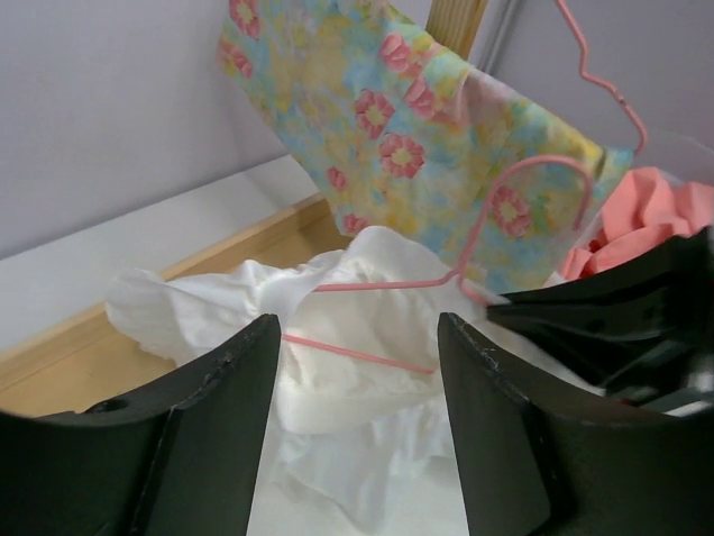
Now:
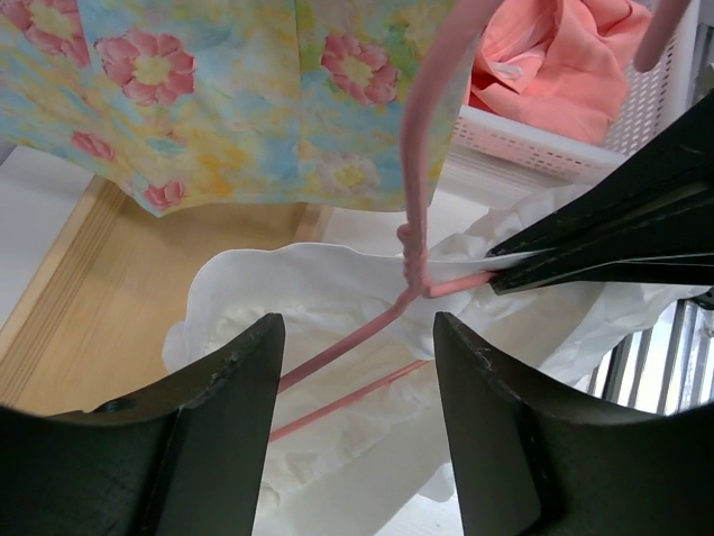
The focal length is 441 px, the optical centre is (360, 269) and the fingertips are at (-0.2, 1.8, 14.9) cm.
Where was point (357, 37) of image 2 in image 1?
[518, 194]
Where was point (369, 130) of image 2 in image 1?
[496, 249]
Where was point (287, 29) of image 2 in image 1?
[482, 172]
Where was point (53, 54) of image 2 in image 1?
[361, 128]
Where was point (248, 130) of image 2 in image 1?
[425, 214]
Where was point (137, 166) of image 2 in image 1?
[353, 199]
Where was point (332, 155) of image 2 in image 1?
[464, 255]
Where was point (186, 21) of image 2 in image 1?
[434, 144]
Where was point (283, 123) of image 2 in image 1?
[447, 221]
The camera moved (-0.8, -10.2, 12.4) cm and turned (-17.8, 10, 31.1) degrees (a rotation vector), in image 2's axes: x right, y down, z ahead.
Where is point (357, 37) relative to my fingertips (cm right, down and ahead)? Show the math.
Same point in image 1: (518, 194)
Lens distortion: small
Corrected for the turn = (518, 194) rotated by (17.8, -10, -31.1) degrees = (349, -8)
Shift in y = -8 - 37 = -45 px
Pixels from centre = -8 - 269 = -277 px
Depth = (focal length · move down - pixels from centre · move ahead) / shift = (441 · (-10.2) - (-277) · 12.4) / (-45) = (-4498.2 - (-3434.8)) / (-45) = -1063.4 / (-45) = 23.6 cm
Right of the camera = (x - centre x) · depth / focal length = (357 - 360) · 23.6 / 441 = -0.2 cm
Down from the camera = (y - centre y) · depth / focal length = (37 - 269) · 23.6 / 441 = -12.4 cm
Offset = (right, down, depth) - fingertips = (-0.2, -12.4, 23.6) - (-0.2, 1.8, 14.9) = (0.0, -14.2, 8.7) cm
Between the fingers? no
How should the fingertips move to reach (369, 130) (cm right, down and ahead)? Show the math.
Same point in image 1: (496, 249)
Lens distortion: small
Corrected for the turn = (496, 249) rotated by (17.8, -10, -31.1) degrees = (357, 62)
Shift in y = 62 - 130 = -68 px
Pixels from centre = 62 - 269 = -207 px
Depth = (focal length · move down - pixels from centre · move ahead) / shift = (441 · (-10.2) - (-207) · 12.4) / (-68) = (-4498.2 - (-2566.8)) / (-68) = -1931.4 / (-68) = 28.4 cm
Right of the camera = (x - centre x) · depth / focal length = (369 - 360) · 28.4 / 441 = 0.6 cm
Down from the camera = (y - centre y) · depth / focal length = (130 - 269) · 28.4 / 441 = -9.0 cm
Offset = (right, down, depth) - fingertips = (0.6, -9.0, 28.4) - (-0.2, 1.8, 14.9) = (0.8, -10.8, 13.5) cm
Between the fingers? no
